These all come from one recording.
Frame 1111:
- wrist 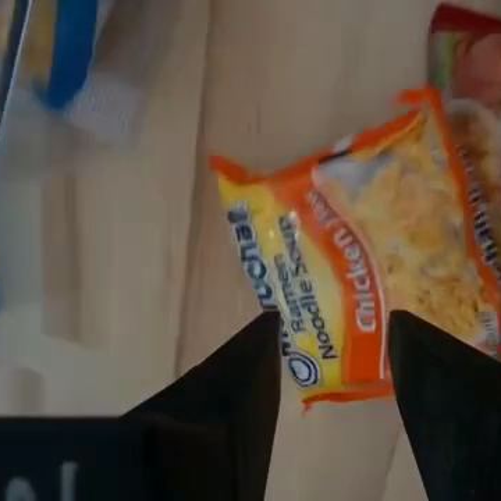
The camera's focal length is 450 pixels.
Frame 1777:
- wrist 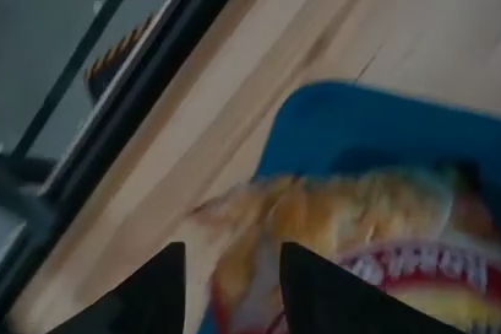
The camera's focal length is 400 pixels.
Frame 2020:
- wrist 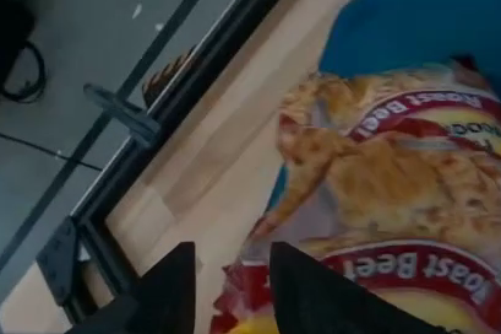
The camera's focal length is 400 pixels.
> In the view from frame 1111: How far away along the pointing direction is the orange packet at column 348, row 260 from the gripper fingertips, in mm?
67 millimetres.
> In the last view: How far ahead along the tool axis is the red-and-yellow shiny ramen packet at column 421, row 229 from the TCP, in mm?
51 millimetres.
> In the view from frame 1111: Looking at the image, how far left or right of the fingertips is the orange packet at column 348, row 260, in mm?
Right by 8 millimetres.
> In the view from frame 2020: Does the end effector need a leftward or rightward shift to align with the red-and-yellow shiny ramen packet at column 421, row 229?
Right.
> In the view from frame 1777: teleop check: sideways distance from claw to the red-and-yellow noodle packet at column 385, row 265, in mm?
Right by 46 millimetres.
